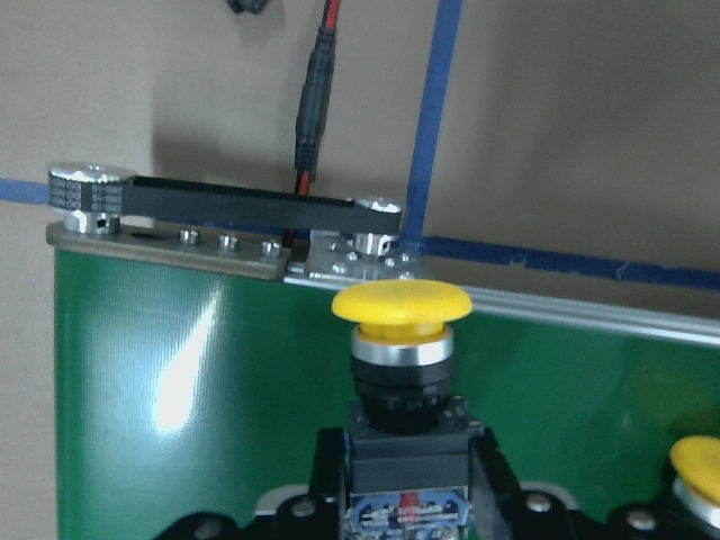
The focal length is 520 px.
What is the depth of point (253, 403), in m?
0.191
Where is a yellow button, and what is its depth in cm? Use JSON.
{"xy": [693, 455], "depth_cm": 19.3}
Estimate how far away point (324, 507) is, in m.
0.113
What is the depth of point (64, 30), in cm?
22.0
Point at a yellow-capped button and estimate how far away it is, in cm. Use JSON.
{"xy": [394, 309], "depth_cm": 14.7}
